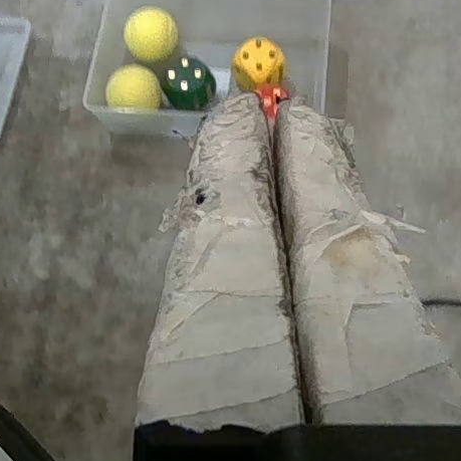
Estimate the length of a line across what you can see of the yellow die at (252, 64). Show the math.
Actual span ≈ 5.9 cm
Opposite edges: (233, 64), (284, 64)
Apparent span = 284 - 233 = 51 px
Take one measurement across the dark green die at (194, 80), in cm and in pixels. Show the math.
Actual span ≈ 5.7 cm
Opposite edges: (166, 95), (211, 73)
Apparent span = √((211 - 166)² + (95 - 73)²) = 50 px
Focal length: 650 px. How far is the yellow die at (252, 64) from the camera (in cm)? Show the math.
Depth = focal length · actual span / apparent span = 650 · 5.9 / 51 = 75.2 cm
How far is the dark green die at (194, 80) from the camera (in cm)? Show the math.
Depth = focal length · actual span / apparent span = 650 · 5.7 / 50 = 74.1 cm
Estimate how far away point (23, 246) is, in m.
0.72
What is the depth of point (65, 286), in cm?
70.1
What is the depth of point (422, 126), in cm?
74.7
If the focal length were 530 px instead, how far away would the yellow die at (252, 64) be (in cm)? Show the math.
Depth = focal length · actual span / apparent span = 530 · 5.9 / 51 = 61.3 cm
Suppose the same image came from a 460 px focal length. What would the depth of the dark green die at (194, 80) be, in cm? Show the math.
Depth = focal length · actual span / apparent span = 460 · 5.7 / 50 = 52.4 cm
